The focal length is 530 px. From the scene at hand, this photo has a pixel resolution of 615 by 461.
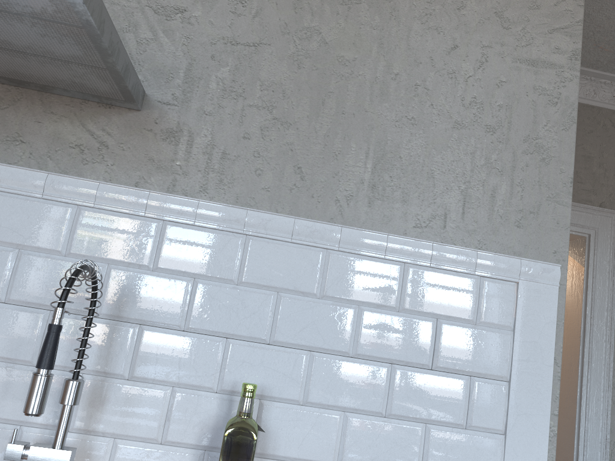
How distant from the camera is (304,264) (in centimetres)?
124

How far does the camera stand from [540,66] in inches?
57.8

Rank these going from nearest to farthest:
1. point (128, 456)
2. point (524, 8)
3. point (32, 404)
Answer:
point (32, 404) < point (128, 456) < point (524, 8)

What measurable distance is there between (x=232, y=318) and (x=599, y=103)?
3495 mm

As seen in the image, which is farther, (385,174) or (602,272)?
(602,272)

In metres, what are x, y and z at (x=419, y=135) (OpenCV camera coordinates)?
(0.23, -0.25, 1.38)

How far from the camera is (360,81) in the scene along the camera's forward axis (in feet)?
4.55

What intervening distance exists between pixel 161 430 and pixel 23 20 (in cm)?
84

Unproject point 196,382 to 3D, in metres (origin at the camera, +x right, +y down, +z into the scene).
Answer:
(-0.29, 0.33, 1.16)

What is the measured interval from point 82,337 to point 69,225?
0.89 feet

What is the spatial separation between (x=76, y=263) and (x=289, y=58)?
2.43 ft

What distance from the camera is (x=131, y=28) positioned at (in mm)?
1332

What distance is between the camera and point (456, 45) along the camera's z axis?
56.9 inches

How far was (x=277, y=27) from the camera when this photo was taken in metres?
1.38

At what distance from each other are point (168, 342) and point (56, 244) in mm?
329

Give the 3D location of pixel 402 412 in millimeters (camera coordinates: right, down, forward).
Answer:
(162, 411, 1203)

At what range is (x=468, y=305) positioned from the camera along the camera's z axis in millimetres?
1269

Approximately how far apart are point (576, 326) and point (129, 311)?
124 inches

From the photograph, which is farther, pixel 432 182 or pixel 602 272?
pixel 602 272

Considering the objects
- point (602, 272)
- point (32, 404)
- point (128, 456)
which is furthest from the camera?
point (602, 272)

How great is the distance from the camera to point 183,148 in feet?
4.24

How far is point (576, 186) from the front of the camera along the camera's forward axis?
3.61 m

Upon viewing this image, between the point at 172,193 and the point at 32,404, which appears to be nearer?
the point at 32,404
